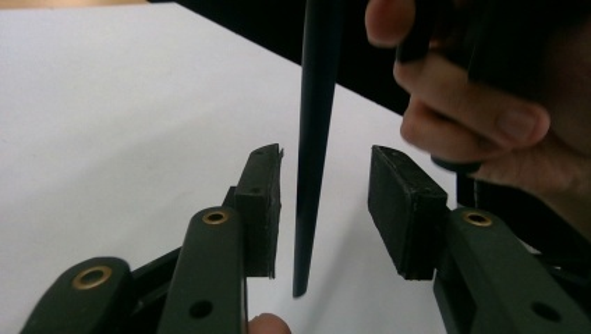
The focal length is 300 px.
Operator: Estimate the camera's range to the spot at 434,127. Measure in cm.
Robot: About 13.4 cm from the camera.
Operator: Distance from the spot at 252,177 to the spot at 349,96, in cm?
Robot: Roughly 36.8 cm.
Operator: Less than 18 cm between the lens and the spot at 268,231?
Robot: yes
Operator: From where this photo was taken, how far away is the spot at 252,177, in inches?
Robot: About 3.3 in from the camera.
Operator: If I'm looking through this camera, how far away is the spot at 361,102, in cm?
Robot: About 42.7 cm.
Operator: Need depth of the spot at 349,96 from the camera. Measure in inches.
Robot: It's about 16.8 in away.
